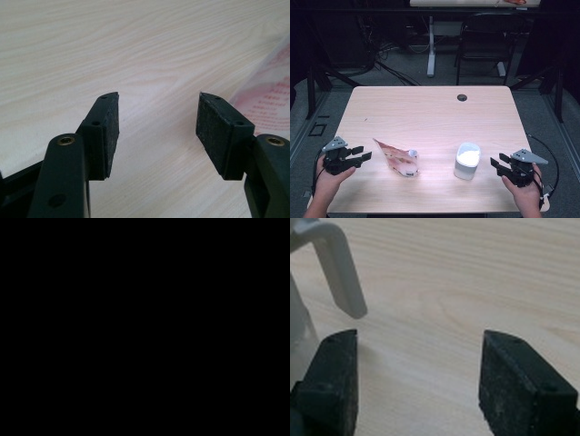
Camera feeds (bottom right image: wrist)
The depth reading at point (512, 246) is 28.8 centimetres.
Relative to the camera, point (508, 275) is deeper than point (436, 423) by 7.4 centimetres.
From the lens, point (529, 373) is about 8.2 centimetres away.
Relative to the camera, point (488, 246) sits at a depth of 28.8 centimetres.
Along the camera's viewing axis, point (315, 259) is 27.9 centimetres out.
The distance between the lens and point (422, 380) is 21.0 centimetres.
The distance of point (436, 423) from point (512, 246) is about 15.6 centimetres.
